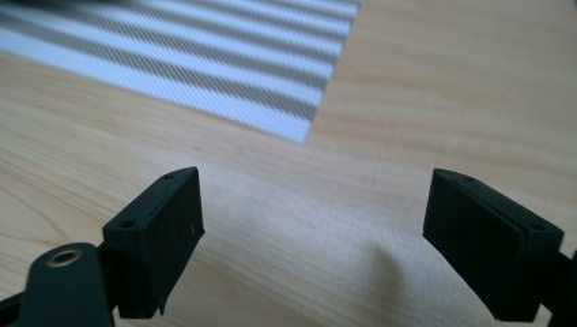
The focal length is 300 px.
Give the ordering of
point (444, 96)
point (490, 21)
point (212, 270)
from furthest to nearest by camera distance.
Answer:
1. point (490, 21)
2. point (444, 96)
3. point (212, 270)

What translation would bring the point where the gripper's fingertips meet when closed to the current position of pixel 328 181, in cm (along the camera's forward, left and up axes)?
(1.9, -0.9, 0.0)

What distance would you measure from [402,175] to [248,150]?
0.236 ft

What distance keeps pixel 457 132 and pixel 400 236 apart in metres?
0.070

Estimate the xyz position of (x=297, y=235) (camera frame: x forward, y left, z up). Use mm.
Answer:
(117, -4, -28)

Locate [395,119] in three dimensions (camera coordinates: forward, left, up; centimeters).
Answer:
(15.4, -5.6, 2.4)

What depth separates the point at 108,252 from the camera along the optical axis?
2.43 inches

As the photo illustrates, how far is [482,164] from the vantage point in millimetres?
143

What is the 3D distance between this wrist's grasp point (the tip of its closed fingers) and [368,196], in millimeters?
31

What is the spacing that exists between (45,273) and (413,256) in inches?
4.47

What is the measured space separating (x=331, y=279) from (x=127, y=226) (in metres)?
0.074

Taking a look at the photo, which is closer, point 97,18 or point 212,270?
point 212,270

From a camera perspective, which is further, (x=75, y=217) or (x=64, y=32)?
(x=64, y=32)

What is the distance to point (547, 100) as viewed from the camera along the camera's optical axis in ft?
0.561

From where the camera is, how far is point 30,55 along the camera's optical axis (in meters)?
0.163

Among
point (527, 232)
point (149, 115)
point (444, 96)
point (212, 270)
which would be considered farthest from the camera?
point (444, 96)

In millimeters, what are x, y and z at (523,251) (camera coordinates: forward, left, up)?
(62, -50, -18)

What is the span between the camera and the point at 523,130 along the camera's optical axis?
0.157 meters

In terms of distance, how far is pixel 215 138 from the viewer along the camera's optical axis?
0.460ft

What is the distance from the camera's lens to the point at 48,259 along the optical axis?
57mm

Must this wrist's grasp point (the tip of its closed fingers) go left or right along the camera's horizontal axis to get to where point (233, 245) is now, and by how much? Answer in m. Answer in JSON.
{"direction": "left", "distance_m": 0.030}

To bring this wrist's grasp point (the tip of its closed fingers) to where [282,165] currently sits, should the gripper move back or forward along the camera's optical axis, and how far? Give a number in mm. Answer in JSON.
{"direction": "forward", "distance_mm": 22}

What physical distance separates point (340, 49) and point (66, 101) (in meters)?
0.153

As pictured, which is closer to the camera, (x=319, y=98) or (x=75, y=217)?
(x=75, y=217)

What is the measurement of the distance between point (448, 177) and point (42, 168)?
15.8cm

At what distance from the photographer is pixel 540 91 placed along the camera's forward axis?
0.573 feet

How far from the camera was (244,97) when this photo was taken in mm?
154
